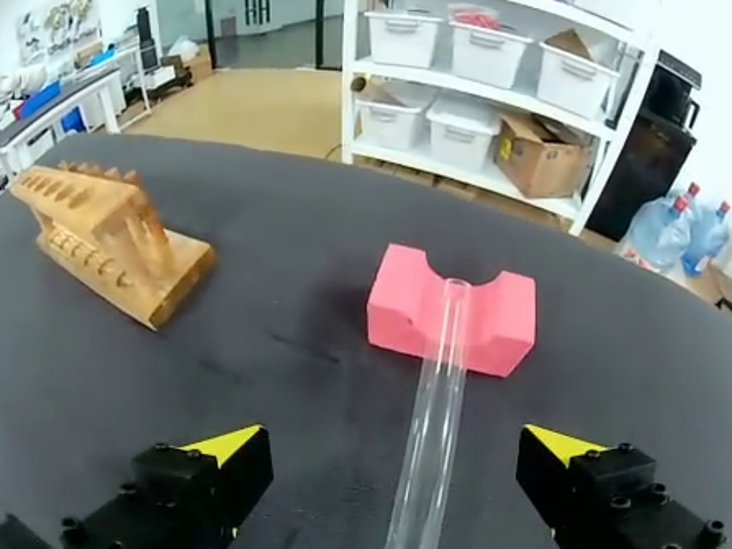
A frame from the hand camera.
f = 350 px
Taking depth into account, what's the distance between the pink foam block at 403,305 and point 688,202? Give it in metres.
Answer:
1.486 metres
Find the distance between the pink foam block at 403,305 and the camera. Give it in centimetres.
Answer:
16.1 centimetres
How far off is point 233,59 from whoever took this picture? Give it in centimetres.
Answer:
326.8 centimetres
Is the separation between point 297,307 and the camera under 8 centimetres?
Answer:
no
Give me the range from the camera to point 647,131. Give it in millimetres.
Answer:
1005 millimetres
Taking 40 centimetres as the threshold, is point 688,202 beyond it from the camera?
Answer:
yes
